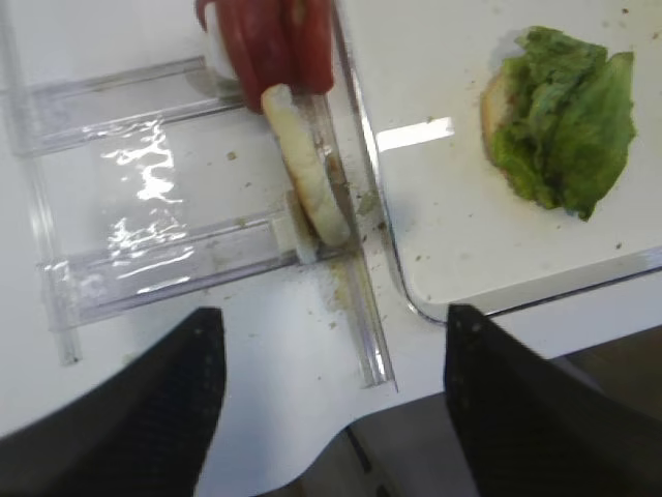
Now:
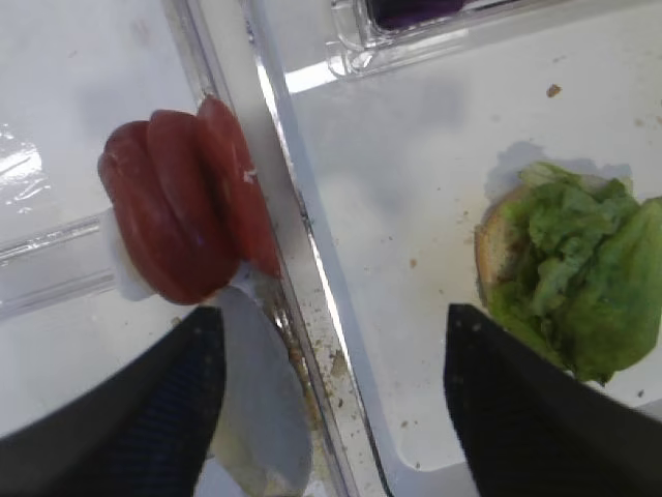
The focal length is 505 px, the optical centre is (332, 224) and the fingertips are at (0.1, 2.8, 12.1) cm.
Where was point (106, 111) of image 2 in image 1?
out of view
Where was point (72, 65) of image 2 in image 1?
out of view
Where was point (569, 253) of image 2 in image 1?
[556, 79]
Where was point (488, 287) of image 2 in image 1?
[491, 135]
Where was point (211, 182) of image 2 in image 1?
[282, 10]
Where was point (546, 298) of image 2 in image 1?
[539, 116]
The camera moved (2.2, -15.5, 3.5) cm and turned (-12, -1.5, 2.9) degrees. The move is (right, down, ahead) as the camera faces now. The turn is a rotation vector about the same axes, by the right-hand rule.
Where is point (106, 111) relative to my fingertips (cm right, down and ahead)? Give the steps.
In image 1: out of view, so can't triangulate
Depth ≈ 24.6 cm
Right of the camera ≈ -10.9 cm
Down from the camera ≈ -5.4 cm
Offset = (right, down, depth) − fingertips = (-10.9, -5.4, 24.6) − (0.1, 2.8, 12.1) = (-11.0, -8.2, 12.5) cm
Between the fingers? no
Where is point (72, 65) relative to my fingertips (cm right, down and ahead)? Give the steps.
In image 1: out of view, so can't triangulate
Depth ≈ 24.3 cm
Right of the camera ≈ -12.3 cm
Down from the camera ≈ -7.5 cm
Offset = (right, down, depth) − fingertips = (-12.3, -7.5, 24.3) − (0.1, 2.8, 12.1) = (-12.4, -10.3, 12.2) cm
Between the fingers? no
